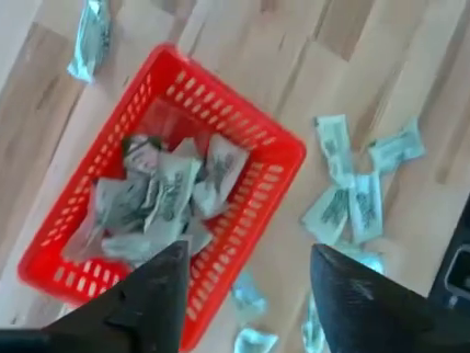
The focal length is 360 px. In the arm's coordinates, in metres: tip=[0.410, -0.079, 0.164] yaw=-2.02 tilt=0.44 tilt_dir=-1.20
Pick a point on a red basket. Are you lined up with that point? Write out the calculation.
Red basket: at (172, 80)
Where the gripper would land: (176, 223)
Gap right in the picture ≈ -0.004 m
Gap up in the picture ≈ 0.092 m
Picture right, in the arm's axes = (cos(yaw), sin(yaw)) = (cos(-2.02), sin(-2.02)) = (-0.434, -0.901)
Picture up, in the arm's axes = (-sin(yaw), cos(yaw)) = (0.901, -0.434)
Move = gap right × picture right + gap up × picture up = -0.004 × (-0.434, -0.901) + 0.092 × (0.901, -0.434) = (0.085, -0.036) m
Target = tip + move = (0.410, -0.079) + (0.085, -0.036) = (0.495, -0.115) m
Distance to move = √(0.085² + (-0.036)²) = 0.092 m
Lined up (within 0.02 m)? 0.092 ≥ 0.02, so no
